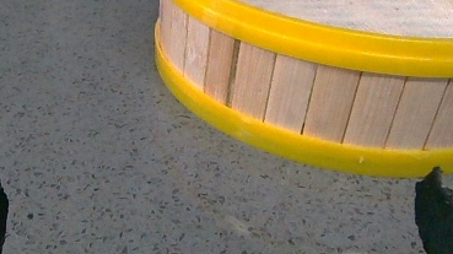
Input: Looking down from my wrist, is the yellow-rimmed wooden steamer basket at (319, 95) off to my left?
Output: no
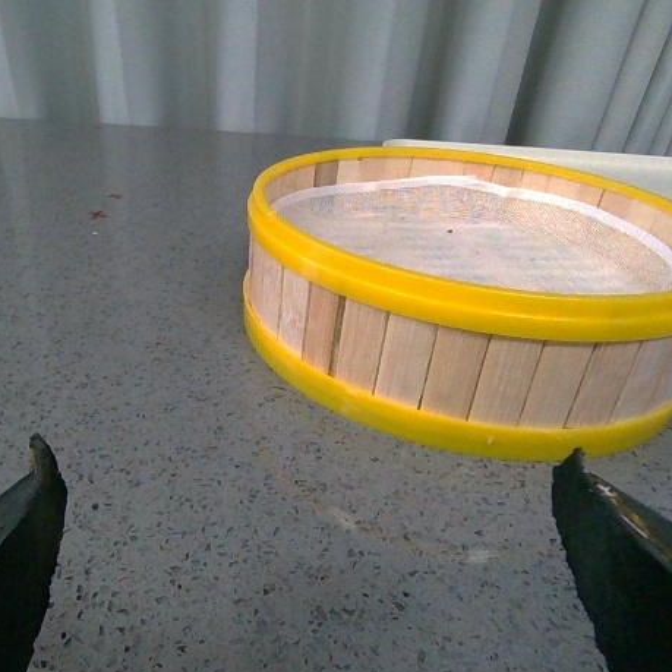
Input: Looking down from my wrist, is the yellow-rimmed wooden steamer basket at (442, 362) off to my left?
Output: no
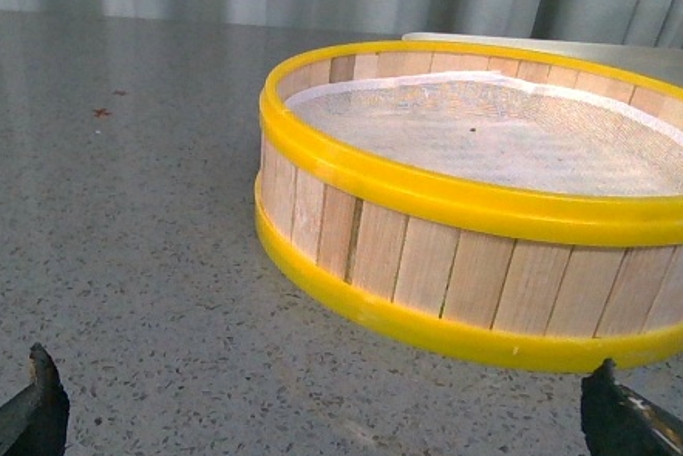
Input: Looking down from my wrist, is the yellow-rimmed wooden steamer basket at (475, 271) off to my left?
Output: no
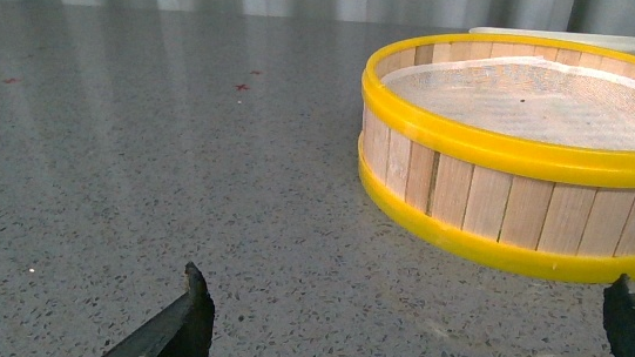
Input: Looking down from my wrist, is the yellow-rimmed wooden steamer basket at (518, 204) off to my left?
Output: no
